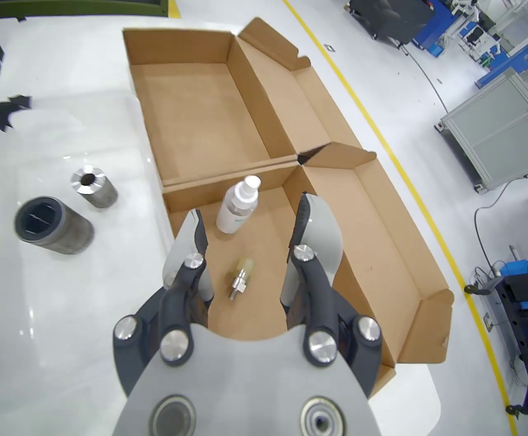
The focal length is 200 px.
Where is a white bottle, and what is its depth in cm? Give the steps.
Location: (237, 211)
Edges: (224, 194), (252, 213)
Apparent size = √((252 - 224)² + (213 - 194)²) = 34 px
Actual size ≈ 3.9 cm
Distance = focal length × actual size / apparent size = 200 × 3.9 / 34 = 22.9 cm
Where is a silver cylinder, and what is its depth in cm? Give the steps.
Location: (94, 190)
Edges: (85, 198), (105, 174)
Apparent size = √((105 - 85)² + (198 - 174)²) = 31 px
Actual size ≈ 3.8 cm
Distance = focal length × actual size / apparent size = 200 × 3.8 / 31 = 24.5 cm
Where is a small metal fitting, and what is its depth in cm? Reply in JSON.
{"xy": [242, 278], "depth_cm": 27.9}
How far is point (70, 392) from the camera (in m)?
0.197
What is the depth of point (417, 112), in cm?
184.1
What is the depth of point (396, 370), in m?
0.312
